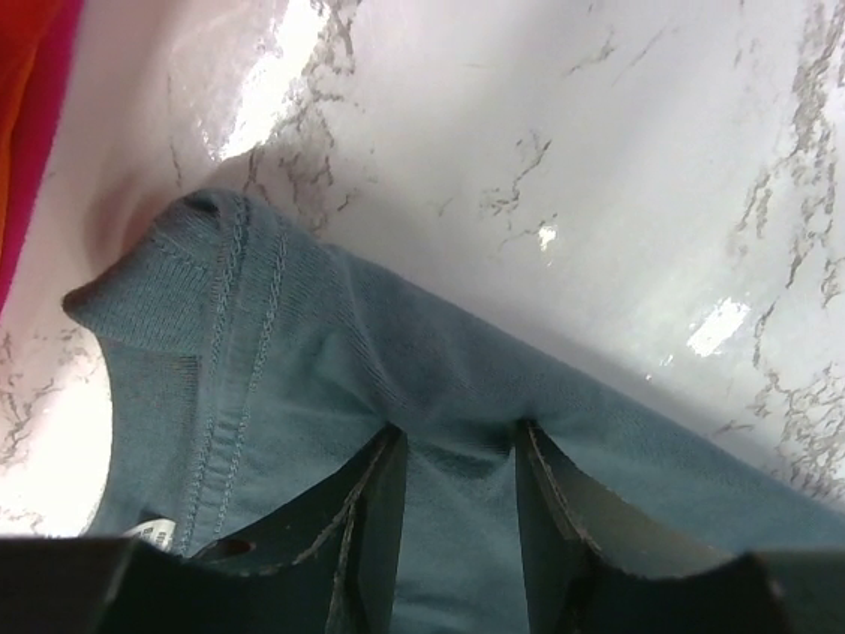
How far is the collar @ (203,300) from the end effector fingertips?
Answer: The gap between the jaw tips and the collar @ (203,300) is about 0.067 m.
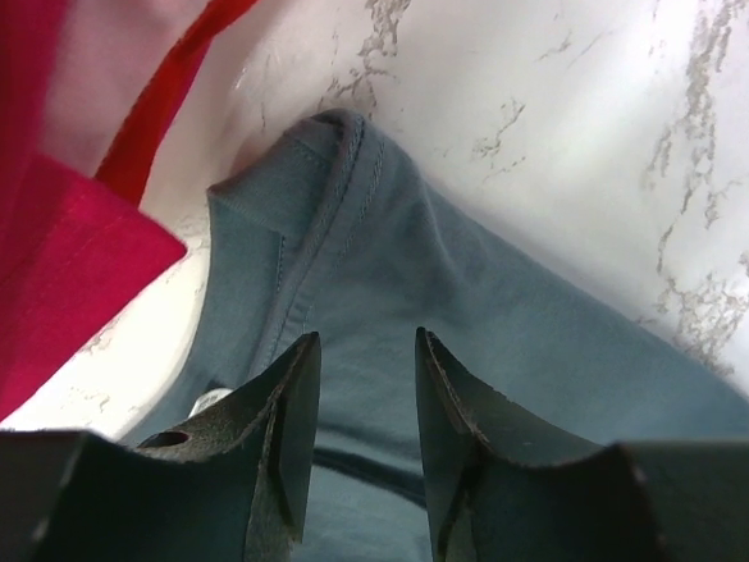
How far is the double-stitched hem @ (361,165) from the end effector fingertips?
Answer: The gap between the jaw tips and the double-stitched hem @ (361,165) is about 0.052 m.
